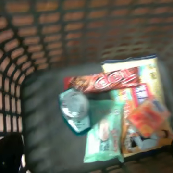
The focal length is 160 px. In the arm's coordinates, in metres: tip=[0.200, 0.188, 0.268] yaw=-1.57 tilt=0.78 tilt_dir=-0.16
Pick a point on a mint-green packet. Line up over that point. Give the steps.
Mint-green packet: pixel (104, 137)
Spot straight below the gripper: (76, 137)
Error right in the image ≈ 0.055 m
Error up in the image ≈ 0.002 m
Image right, in the arm's axes = (cos(yaw), sin(yaw)) = (cos(-1.57), sin(-1.57)) = (0.001, -1.000)
Image up, in the arm's axes = (-sin(yaw), cos(yaw)) = (1.000, 0.001)
Move = error right × image right + error up × image up = 0.055 × (0.001, -1.000) + 0.002 × (1.000, 0.001) = (0.002, -0.055) m
Target = tip + move = (0.200, 0.188) + (0.002, -0.055) = (0.202, 0.133) m
Distance to move = √(0.002² + (-0.055)²) = 0.055 m
Lined up before moving (within 0.02 m)? 0.055 ≥ 0.02, so no
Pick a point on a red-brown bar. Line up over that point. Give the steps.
Red-brown bar: pixel (102, 81)
Spot straight below the gripper: (76, 137)
Error right in the image ≈ 0.052 m
Error up in the image ≈ 0.121 m
Image right, in the arm's axes = (cos(yaw), sin(yaw)) = (cos(-1.57), sin(-1.57)) = (0.001, -1.000)
Image up, in the arm's axes = (-sin(yaw), cos(yaw)) = (1.000, 0.001)
Move = error right × image right + error up × image up = 0.052 × (0.001, -1.000) + 0.121 × (1.000, 0.001) = (0.121, -0.052) m
Target = tip + move = (0.200, 0.188) + (0.121, -0.052) = (0.321, 0.136) m
Distance to move = √(0.121² + (-0.052)²) = 0.132 m
Lined up before moving (within 0.02 m)? 0.132 ≥ 0.02, so no
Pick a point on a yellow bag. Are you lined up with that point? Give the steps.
Yellow bag: pixel (152, 74)
Spot straight below the gripper: (76, 137)
Error right in the image ≈ 0.168 m
Error up in the image ≈ 0.142 m
Image right, in the arm's axes = (cos(yaw), sin(yaw)) = (cos(-1.57), sin(-1.57)) = (0.001, -1.000)
Image up, in the arm's axes = (-sin(yaw), cos(yaw)) = (1.000, 0.001)
Move = error right × image right + error up × image up = 0.168 × (0.001, -1.000) + 0.142 × (1.000, 0.001) = (0.142, -0.168) m
Target = tip + move = (0.200, 0.188) + (0.142, -0.168) = (0.342, 0.020) m
Distance to move = √(0.142² + (-0.168)²) = 0.220 m
Lined up (within 0.02 m)? 0.220 ≥ 0.02, so no
